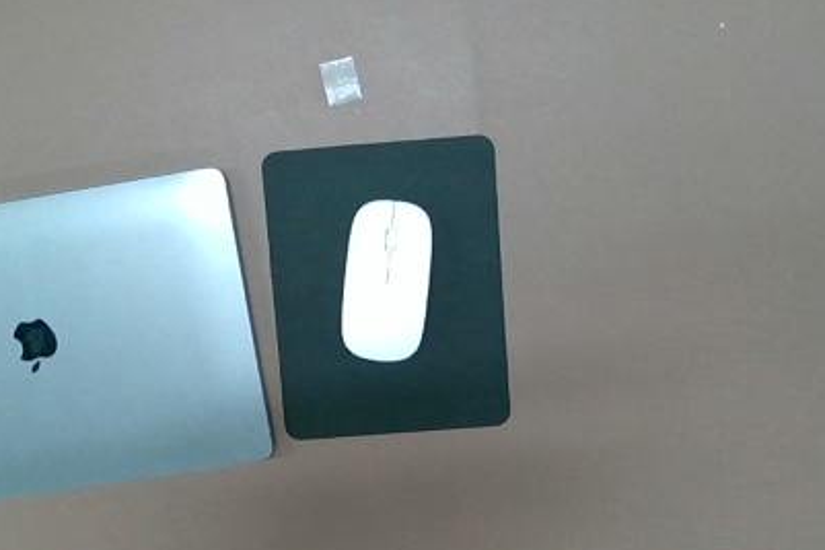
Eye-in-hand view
If a camera's view just spans the laptop, would the mouse at that same distance fit inside it too? Return JSON.
Answer: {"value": "yes"}
If someone subtracted the length of the mouse from the length of the laptop and got a negative number, did they make an error? Return JSON.
Answer: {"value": "yes"}
Would shifting the mouse a little to the left in the picture bring it closer to the laptop there? Return JSON.
Answer: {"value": "yes"}
If this image were projected onto a thin translucent screen, which side of the mouse would the laptop seem to be on, right or left, to someone standing behind the screen? Return JSON.
Answer: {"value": "right"}
If a banner gradually covered the image from the top down, which of the laptop or the mouse would be hidden first? Return JSON.
Answer: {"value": "the mouse"}
